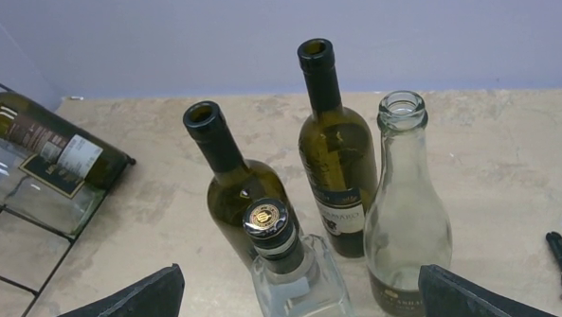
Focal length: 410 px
Q: Need to know the nearer one: the black cap at (269,224) or the surface at (79,150).
A: Should be the black cap at (269,224).
Q: How far away does the surface at (498,257) sit from the point where this was shot? [cm]
A: 47.1cm.
Q: As seen in the photo, which lies farther from the camera: the surface at (93,36) or the surface at (428,63)?
A: It would be the surface at (93,36).
Q: Give the 3D distance separating the surface at (79,150) and the black cap at (269,224). [cm]
A: It comes to 51.1cm.
Q: What distance separates the surface at (117,153) from the camera? [cm]
A: I'd estimate 69.8cm.
Q: Less than 30cm between the lens and the surface at (540,218)?
A: No
Q: Estimate the distance from the camera to the surface at (428,28). [cm]
A: 61.4cm, roughly.
